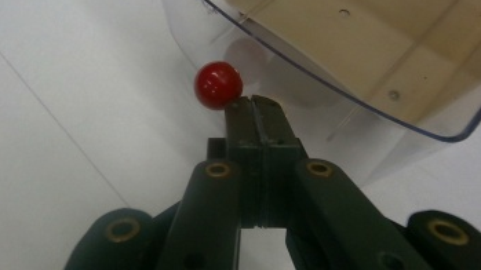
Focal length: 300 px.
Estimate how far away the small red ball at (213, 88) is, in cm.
12.0
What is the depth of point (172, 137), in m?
0.157
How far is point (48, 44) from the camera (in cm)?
18.8
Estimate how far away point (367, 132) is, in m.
0.153
